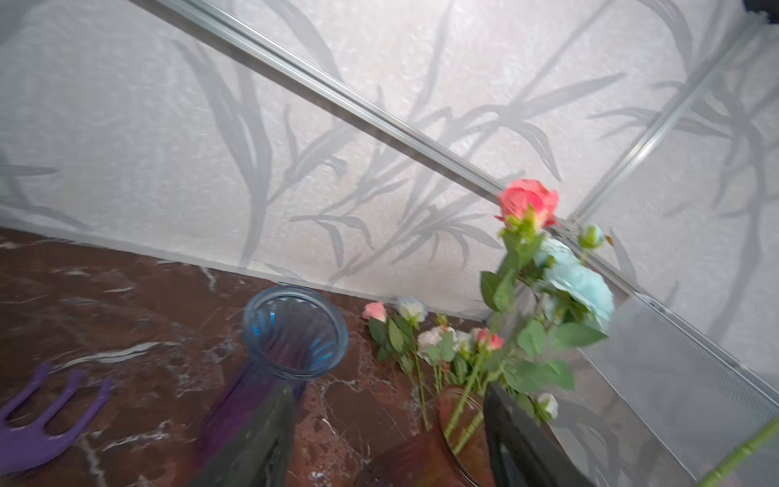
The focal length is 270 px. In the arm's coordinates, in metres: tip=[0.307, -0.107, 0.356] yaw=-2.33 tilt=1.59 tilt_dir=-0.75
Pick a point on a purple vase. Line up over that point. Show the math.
Purple vase: pixel (295, 329)
Going straight down, the gripper lands: below the image
Error right in the image ≈ -0.027 m
Error up in the image ≈ 0.171 m
Image right, in the arm's axes = (cos(yaw), sin(yaw)) = (cos(-2.33), sin(-2.33)) = (-0.688, -0.725)
Image up, in the arm's axes = (-sin(yaw), cos(yaw)) = (0.725, -0.688)
Move = error right × image right + error up × image up = -0.027 × (-0.688, -0.725) + 0.171 × (0.725, -0.688) = (0.143, -0.098) m
New position = tip + move = (0.307, -0.107) + (0.143, -0.098) = (0.450, -0.205) m
Distance to move = √(0.143² + (-0.098)²) = 0.173 m
Lined up before the move (within 0.02 m)? 0.173 ≥ 0.02, so no
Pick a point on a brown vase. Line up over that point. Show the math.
Brown vase: pixel (421, 455)
Going straight down, the gripper lands: below the image
Error right in the image ≈ 0.148 m
Error up in the image ≈ 0.109 m
Image right, in the arm's axes = (cos(yaw), sin(yaw)) = (cos(-2.33), sin(-2.33)) = (-0.688, -0.725)
Image up, in the arm's axes = (-sin(yaw), cos(yaw)) = (0.725, -0.688)
Move = error right × image right + error up × image up = 0.148 × (-0.688, -0.725) + 0.109 × (0.725, -0.688) = (-0.023, -0.182) m
New position = tip + move = (0.307, -0.107) + (-0.023, -0.182) = (0.284, -0.289) m
Distance to move = √((-0.023)² + (-0.182)²) = 0.183 m
Lined up before the move (within 0.02 m)? 0.183 ≥ 0.02, so no
